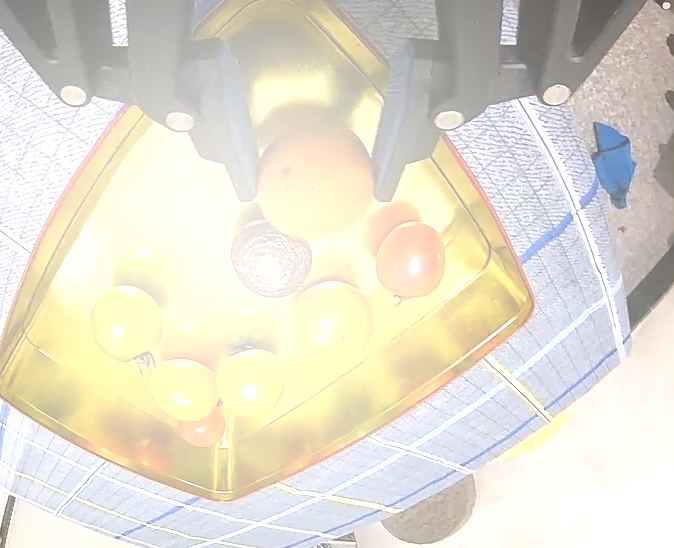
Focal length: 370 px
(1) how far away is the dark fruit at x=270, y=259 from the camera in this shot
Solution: The dark fruit at x=270, y=259 is at a depth of 0.150 m.
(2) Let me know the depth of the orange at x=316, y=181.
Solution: The depth at the orange at x=316, y=181 is 0.108 m.
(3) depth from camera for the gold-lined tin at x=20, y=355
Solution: The camera is separated from the gold-lined tin at x=20, y=355 by 0.155 m.
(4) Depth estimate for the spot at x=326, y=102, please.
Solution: Looking through the camera, the spot at x=326, y=102 is about 0.139 m away.
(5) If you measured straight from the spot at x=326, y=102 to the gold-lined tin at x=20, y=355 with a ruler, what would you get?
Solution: Between the spot at x=326, y=102 and the gold-lined tin at x=20, y=355, the distance is 0.219 m.
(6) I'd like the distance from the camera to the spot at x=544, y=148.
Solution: The distance between the lens and the spot at x=544, y=148 is 0.166 m.
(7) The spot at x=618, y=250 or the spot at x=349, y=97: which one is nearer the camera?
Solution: Comparing how far the spot at x=618, y=250 and the spot at x=349, y=97 are from the camera, the nearer is the spot at x=349, y=97.
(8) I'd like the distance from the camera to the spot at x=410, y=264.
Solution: The camera sees the spot at x=410, y=264 at a depth of 0.157 m.
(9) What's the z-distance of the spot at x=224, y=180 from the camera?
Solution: The spot at x=224, y=180 has a depth from the camera of 0.150 m.
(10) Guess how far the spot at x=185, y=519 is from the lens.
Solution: From the viewpoint of this photo, the spot at x=185, y=519 is 0.341 m away.
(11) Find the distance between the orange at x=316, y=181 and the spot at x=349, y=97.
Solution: The straight-line distance between the orange at x=316, y=181 and the spot at x=349, y=97 is 0.057 m.
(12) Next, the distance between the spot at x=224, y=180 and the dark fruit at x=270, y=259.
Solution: The real-world distance between the spot at x=224, y=180 and the dark fruit at x=270, y=259 is approximately 0.040 m.
